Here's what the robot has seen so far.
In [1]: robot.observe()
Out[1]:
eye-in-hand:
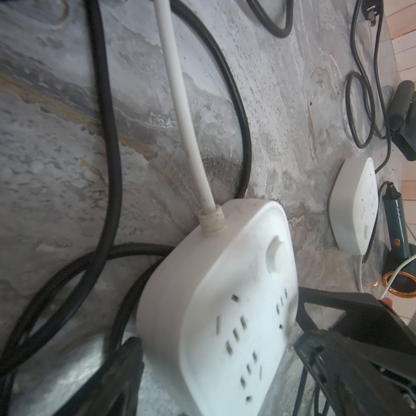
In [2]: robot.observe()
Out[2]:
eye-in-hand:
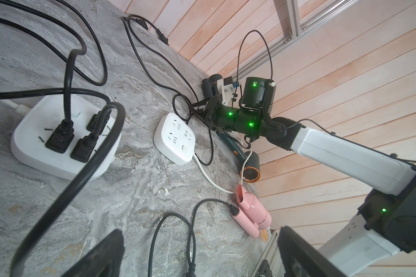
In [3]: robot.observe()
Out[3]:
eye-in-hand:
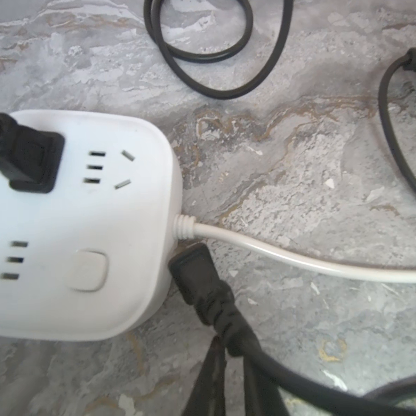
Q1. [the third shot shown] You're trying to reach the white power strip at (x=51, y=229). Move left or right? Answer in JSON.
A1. {"answer": "left"}

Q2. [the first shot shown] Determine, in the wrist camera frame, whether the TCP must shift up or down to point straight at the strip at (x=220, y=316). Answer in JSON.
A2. {"answer": "up"}

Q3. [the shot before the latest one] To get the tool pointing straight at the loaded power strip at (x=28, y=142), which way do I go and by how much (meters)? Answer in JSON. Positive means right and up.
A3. {"right_m": -0.178, "up_m": 0.017}

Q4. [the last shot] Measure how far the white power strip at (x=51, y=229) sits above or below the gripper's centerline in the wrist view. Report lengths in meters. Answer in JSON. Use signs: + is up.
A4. {"up_m": 0.037}

